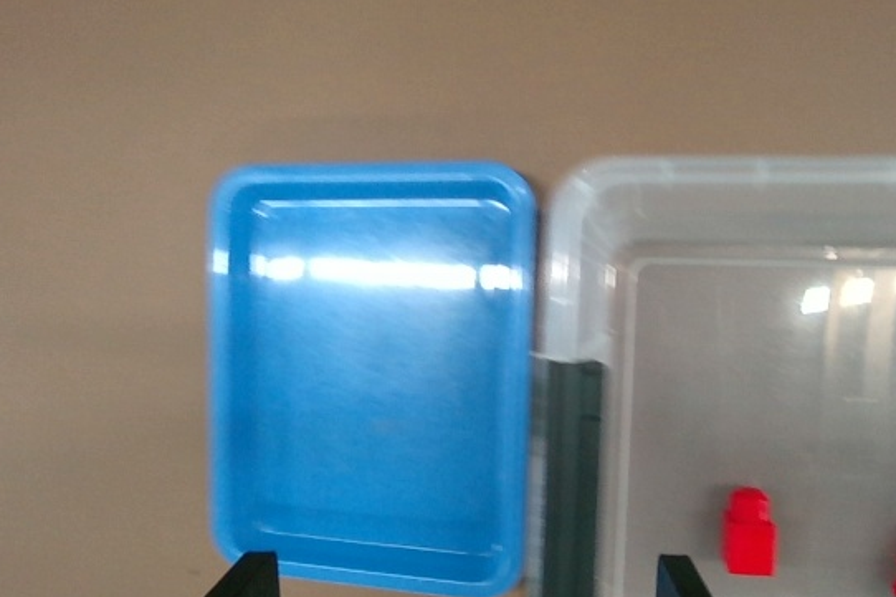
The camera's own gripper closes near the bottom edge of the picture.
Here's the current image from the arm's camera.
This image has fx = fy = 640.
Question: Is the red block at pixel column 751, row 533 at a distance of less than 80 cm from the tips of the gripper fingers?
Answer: yes

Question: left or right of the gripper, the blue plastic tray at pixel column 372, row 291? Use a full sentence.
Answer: Measured against the claw, the blue plastic tray at pixel column 372, row 291 lies left.

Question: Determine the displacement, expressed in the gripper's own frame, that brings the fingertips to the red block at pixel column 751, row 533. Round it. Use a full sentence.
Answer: In the gripper's frame, the offset from the fingertips to the red block at pixel column 751, row 533 is 18 cm right, 9 cm down and 27 cm forward.

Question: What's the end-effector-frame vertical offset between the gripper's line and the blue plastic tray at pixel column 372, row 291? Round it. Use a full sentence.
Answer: In the tool frame, the up-or-down offset from the tool line to the blue plastic tray at pixel column 372, row 291 is 8 cm up.

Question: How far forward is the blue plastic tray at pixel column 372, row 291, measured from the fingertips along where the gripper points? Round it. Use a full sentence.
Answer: In the gripper's forward direction, the gap from the tips to the blue plastic tray at pixel column 372, row 291 measures 36 cm.

